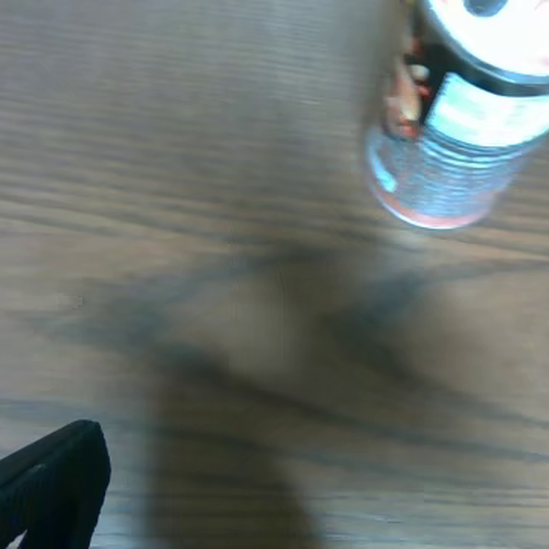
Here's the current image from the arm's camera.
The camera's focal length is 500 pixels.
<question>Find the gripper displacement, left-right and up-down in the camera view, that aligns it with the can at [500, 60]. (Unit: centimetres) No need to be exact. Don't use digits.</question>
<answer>Five centimetres right / seven centimetres up</answer>
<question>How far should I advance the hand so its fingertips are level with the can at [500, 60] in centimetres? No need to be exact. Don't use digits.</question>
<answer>Eight centimetres</answer>
